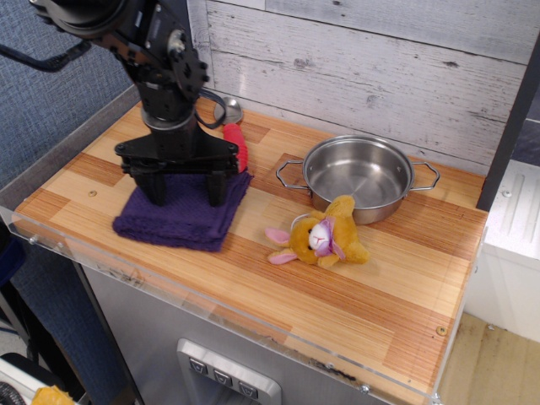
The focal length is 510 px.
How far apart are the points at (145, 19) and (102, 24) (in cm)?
4.4
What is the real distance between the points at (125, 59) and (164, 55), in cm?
2.8
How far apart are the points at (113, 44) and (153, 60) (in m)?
0.027
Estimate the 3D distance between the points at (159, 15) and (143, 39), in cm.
2.1
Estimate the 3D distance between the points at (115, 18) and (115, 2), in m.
0.024
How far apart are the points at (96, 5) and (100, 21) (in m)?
0.008
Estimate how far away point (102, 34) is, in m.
0.280
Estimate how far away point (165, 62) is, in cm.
33.2
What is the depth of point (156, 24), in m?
0.307
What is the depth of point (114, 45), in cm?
30.1
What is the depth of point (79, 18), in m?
0.251
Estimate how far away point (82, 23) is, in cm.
25.9
